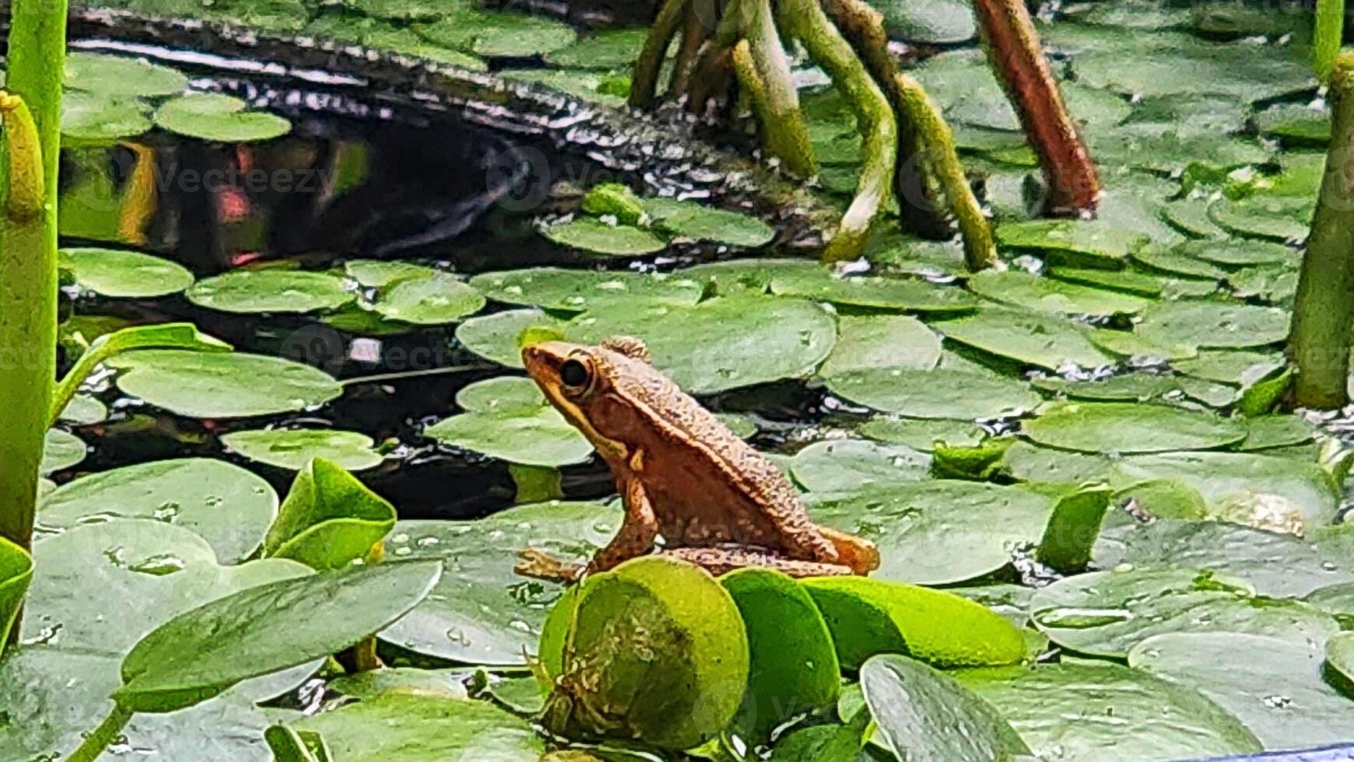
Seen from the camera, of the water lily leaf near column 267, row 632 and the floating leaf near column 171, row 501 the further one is the floating leaf.
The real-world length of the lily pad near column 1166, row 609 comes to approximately 4 cm.
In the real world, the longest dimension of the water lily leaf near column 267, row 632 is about 4 cm.
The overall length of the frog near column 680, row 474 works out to 6 cm.
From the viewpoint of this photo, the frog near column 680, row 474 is 41 cm away.
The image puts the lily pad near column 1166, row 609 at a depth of 38 cm.
